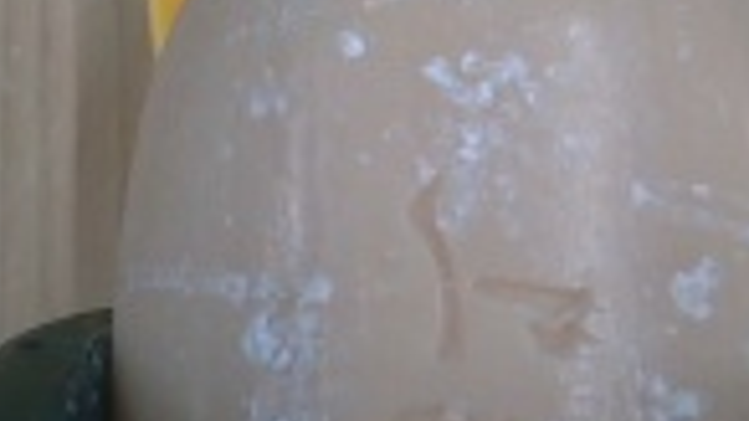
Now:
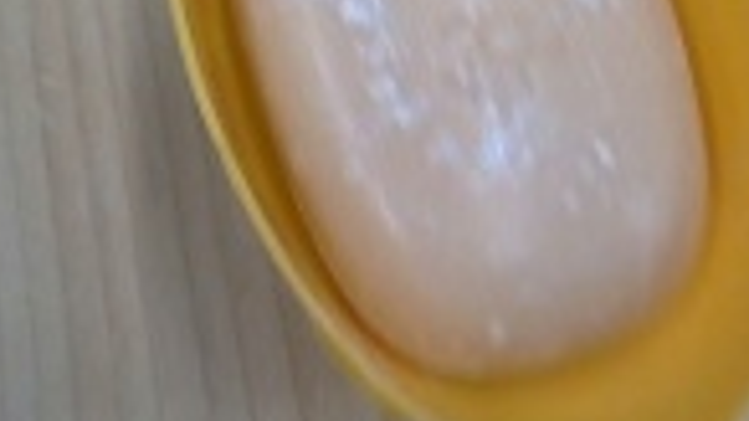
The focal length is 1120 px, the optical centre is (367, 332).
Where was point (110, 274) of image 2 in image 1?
[48, 248]
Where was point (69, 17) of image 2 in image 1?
out of view
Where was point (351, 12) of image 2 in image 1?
moved
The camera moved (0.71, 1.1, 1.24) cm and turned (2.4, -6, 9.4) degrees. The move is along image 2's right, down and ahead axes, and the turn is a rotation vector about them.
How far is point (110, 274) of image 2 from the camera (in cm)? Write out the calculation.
In image 1: (48, 248)
Lens distortion: small
Without the rotation = (48, 248) rotated by (-2.4, 6, -9.4) degrees = (166, 339)
Disparity in y = 339 − 274 = 65 px
Pixels from centre = 339 − 332 = 7 px
Depth = (focal length × move down − pixels from centre × move ahead) ÷ disparity = (1120 × 1.1 − 7 × 1.24) ÷ 65 = (1232 − 8.68) ÷ 65 = 1223.32 ÷ 65 = 18.8 cm
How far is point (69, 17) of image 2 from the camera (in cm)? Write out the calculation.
In image 1: out of view, so can't triangulate
Depth ≈ 19.5 cm
